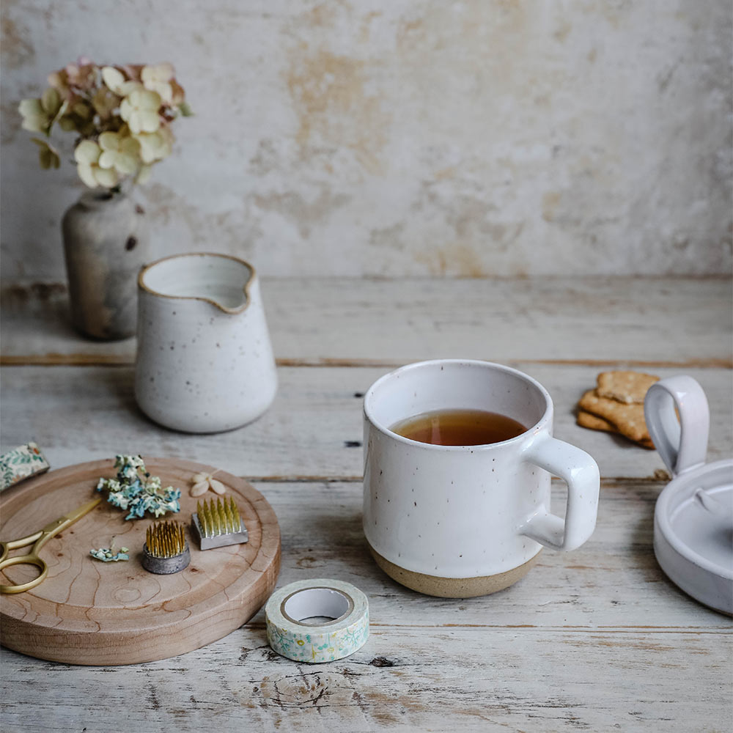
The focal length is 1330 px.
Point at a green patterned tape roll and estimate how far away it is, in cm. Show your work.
Pixel: (311, 631)
Edges: (267, 623), (368, 617)
Apparent size = √((368 - 267)² + (623 - 617)²) = 101 px
True size ≈ 4.9 cm
Depth = focal length · true size / apparent size = 1330 · 4.9 / 101 = 64.5 cm
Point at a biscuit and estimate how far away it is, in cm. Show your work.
Pixel: (618, 415)
Edges: (583, 395), (651, 438)
Apparent size = √((651 - 583)² + (438 - 395)²) = 80 px
True size ≈ 5.0 cm
Depth = focal length · true size / apparent size = 1330 · 5.0 / 80 = 83.1 cm
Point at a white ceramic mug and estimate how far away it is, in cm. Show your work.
Pixel: (469, 484)
Edges: (385, 374), (531, 566)
Apparent size = √((531 - 385)² + (566 - 374)²) = 241 px
True size ≈ 11.7 cm
Depth = focal length · true size / apparent size = 1330 · 11.7 / 241 = 64.6 cm
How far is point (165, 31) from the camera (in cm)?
102.4
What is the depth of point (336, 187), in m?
1.08
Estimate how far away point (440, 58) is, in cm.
103.9
